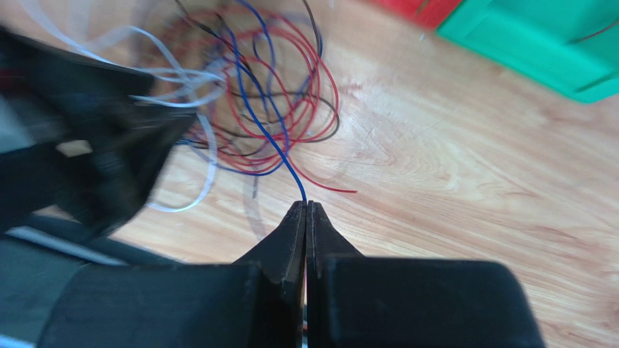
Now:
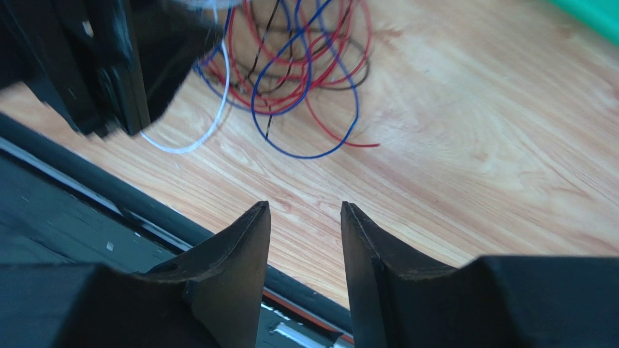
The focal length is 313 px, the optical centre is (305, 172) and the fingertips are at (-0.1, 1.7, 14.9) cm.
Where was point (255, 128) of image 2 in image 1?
[247, 183]
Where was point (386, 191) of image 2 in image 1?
[369, 217]
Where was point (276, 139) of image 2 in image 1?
[266, 188]
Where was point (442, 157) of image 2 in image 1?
[413, 182]
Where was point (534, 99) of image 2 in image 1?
[481, 125]
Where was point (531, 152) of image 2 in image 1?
[486, 168]
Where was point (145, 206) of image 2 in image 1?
[155, 261]
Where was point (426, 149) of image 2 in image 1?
[398, 177]
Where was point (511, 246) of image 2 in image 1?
[482, 245]
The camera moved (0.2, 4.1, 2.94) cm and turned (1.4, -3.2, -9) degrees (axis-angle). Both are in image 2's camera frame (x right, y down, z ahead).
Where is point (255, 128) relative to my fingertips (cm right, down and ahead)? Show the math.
In image 1: (247, 183)
Lens distortion: small
Without the rotation = (247, 183) rotated by (-1.4, 3.2, 9) degrees = (263, 183)
Disparity in y = 183 - 128 = 55 px
Pixels from centre = 183 - 172 = 11 px
Depth = (focal length * move down - pixels from centre * move ahead) / disparity = (313 * 4.1 - 11 * 2.94) / 55 = (1283.3 - 32.34) / 55 = 1250.96 / 55 = 22.7 cm
Right of the camera = (x - centre x) * depth / focal length = (255 - 305) * 22.7 / 313 = -3.6 cm
Down from the camera = (y - centre y) * depth / focal length = (128 - 172) * 22.7 / 313 = -3.2 cm
From the fingertips = (right, down, depth) - fingertips = (-3.6, -3.2, 22.7) - (-0.1, 1.7, 14.9) = (-3.5, -4.9, 7.8) cm
Would closing now pinch that exact spot? no
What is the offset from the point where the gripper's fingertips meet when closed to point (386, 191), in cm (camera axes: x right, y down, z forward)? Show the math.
In image 1: (369, 217)
Lens distortion: small
Without the rotation = (369, 217) rotated by (-1.4, 3.2, 9) degrees = (379, 236)
Disparity in y = 236 - 191 = 45 px
Pixels from centre = 236 - 172 = 64 px
Depth = (focal length * move down - pixels from centre * move ahead) / disparity = (313 * 4.1 - 64 * 2.94) / 45 = (1283.3 - 188.16) / 45 = 1095.14 / 45 = 24.3 cm
Right of the camera = (x - centre x) * depth / focal length = (386 - 305) * 24.3 / 313 = 6.3 cm
Down from the camera = (y - centre y) * depth / focal length = (191 - 172) * 24.3 / 313 = 1.5 cm
From the fingertips = (right, down, depth) - fingertips = (6.3, 1.5, 24.3) - (-0.1, 1.7, 14.9) = (6.4, -0.2, 9.4) cm
Would closing now pinch that exact spot? no
